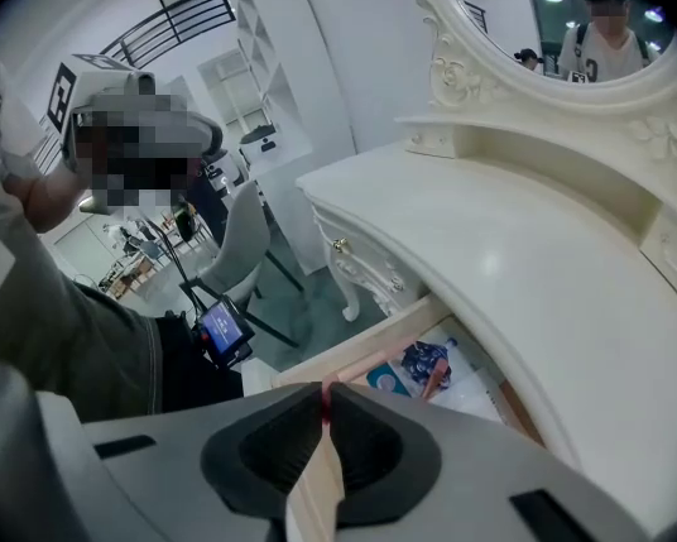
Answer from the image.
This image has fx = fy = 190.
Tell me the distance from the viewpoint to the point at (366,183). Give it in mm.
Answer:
358 mm
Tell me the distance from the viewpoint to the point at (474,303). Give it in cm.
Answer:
12.8 cm
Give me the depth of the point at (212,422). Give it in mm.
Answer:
46 mm
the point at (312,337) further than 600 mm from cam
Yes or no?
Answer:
yes
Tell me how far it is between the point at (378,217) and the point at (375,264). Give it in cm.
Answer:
10.3 cm
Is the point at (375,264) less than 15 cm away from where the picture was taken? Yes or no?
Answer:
no
